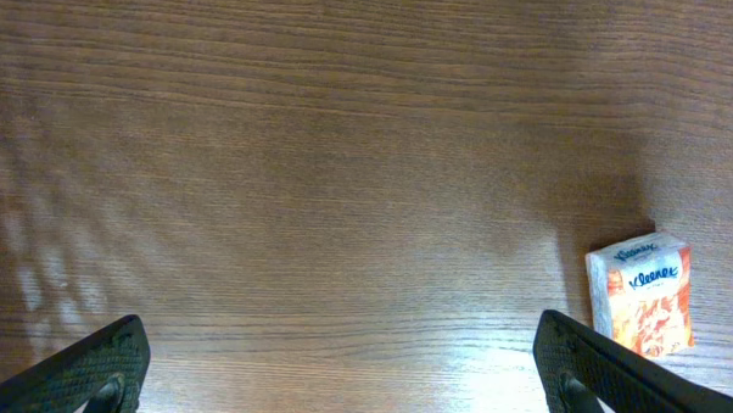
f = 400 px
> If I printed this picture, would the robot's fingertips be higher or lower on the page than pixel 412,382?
higher
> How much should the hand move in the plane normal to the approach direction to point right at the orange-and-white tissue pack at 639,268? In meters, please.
right 0.173 meters, down 0.067 meters
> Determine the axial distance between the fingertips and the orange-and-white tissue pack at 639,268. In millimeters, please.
approx. 116 millimeters
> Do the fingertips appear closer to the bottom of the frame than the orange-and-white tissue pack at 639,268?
yes
